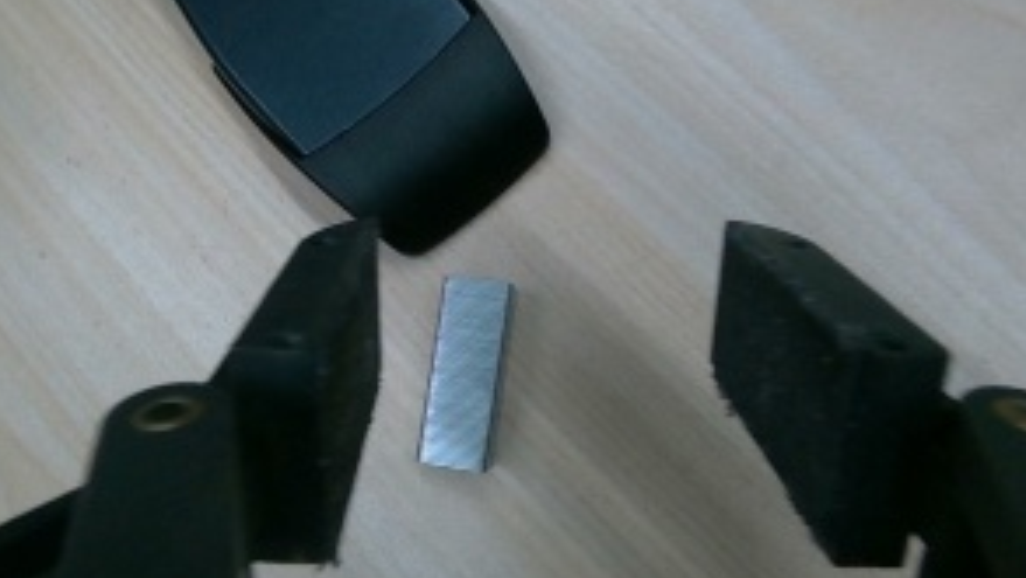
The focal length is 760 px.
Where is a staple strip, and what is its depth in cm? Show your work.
Pixel: (467, 373)
Opposite edges: (452, 466), (480, 279)
Apparent size = √((480 - 452)² + (466 - 279)²) = 189 px
Physical size ≈ 3.3 cm
Distance = focal length × physical size / apparent size = 760 × 3.3 / 189 = 13.3 cm
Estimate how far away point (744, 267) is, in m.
0.09
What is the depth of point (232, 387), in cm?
6.9
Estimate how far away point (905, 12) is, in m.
0.15
